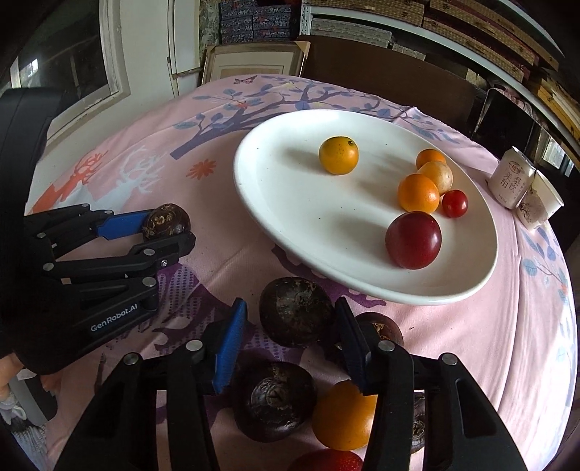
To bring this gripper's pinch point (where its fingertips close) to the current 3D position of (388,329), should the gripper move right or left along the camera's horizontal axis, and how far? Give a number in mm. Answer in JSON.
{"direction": "right", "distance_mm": 54}

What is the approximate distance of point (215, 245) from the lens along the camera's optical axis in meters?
0.161

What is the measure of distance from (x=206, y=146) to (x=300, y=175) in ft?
0.433

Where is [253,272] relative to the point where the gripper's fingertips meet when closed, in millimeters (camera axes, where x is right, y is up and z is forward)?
(-27, 19, 20)

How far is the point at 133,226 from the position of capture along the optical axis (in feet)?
0.474

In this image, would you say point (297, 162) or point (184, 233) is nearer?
point (184, 233)

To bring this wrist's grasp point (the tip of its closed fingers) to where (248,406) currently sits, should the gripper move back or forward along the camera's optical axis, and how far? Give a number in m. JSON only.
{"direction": "back", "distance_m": 0.043}

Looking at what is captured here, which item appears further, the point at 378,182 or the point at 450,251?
the point at 378,182

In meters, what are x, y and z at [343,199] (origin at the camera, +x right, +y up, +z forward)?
(0.045, 0.041, 0.187)

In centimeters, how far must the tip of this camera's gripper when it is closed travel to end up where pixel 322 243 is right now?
5.1

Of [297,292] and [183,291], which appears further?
[183,291]

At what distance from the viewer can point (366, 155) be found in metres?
0.235

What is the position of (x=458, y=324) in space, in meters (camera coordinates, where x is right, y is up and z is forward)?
(0.130, -0.060, 0.130)

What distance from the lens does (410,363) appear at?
62 mm

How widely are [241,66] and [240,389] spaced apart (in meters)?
1.376

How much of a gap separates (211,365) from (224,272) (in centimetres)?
8.6

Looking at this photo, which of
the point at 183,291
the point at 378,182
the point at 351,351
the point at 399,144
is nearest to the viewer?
the point at 351,351

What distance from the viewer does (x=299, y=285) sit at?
0.393 ft

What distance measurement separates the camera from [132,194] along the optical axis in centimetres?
19.1

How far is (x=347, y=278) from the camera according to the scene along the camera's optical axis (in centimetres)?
10.6

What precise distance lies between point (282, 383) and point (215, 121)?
1.112ft

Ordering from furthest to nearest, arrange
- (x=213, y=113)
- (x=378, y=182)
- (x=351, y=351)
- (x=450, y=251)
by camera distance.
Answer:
(x=213, y=113) → (x=378, y=182) → (x=450, y=251) → (x=351, y=351)

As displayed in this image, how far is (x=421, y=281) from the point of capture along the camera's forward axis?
0.138 meters

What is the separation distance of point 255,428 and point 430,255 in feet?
0.470

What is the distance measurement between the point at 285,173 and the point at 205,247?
0.326 ft

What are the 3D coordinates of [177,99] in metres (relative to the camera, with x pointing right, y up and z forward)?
(-0.239, 0.310, 0.347)

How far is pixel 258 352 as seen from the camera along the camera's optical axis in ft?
0.393
